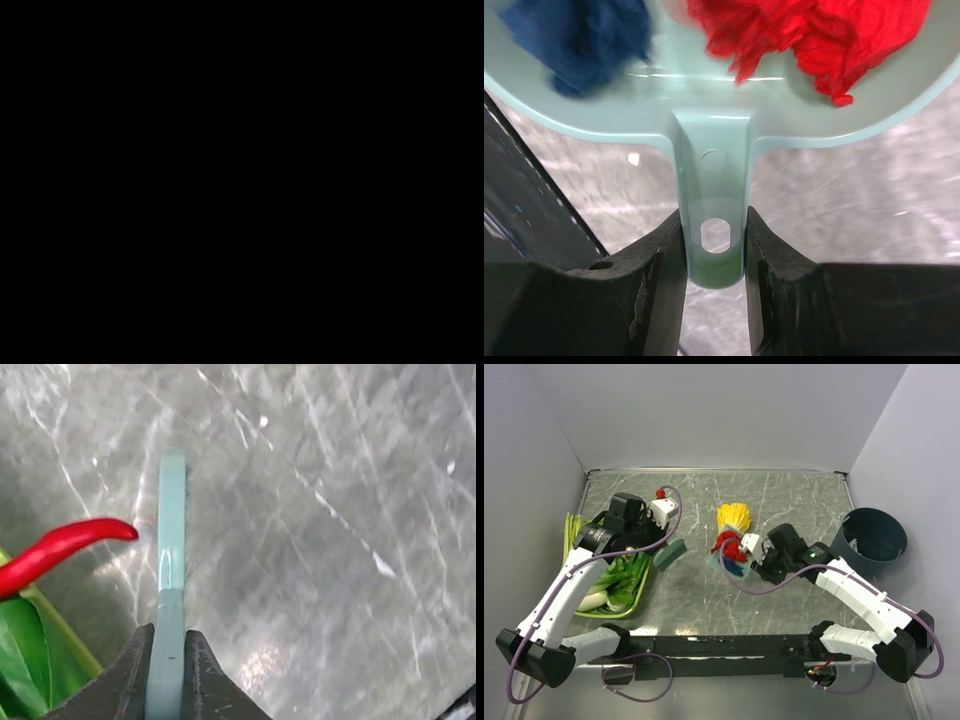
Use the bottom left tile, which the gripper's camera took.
distance from camera to the thin brush seen at x=169, y=566 - 16.4 cm
estimated 3D distance, the spot at pixel x=270, y=647 to the thin brush seen at x=169, y=566 - 22.6 cm
the spot at pixel x=203, y=530 camera range - 37.0 cm
the spot at pixel x=389, y=417 to the spot at pixel x=452, y=518 dist - 8.9 cm
range the spot at pixel x=72, y=433 to the spot at pixel x=203, y=530 - 12.2 cm
